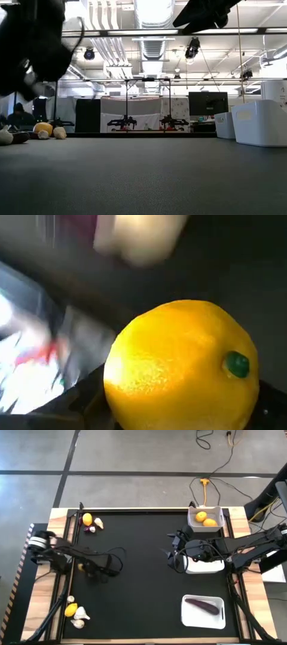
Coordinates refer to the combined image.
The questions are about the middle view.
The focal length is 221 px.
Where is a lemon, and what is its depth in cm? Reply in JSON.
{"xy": [180, 374], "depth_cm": 6.1}
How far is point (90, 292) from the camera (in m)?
0.177
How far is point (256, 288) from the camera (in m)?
0.116
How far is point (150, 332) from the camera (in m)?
0.070
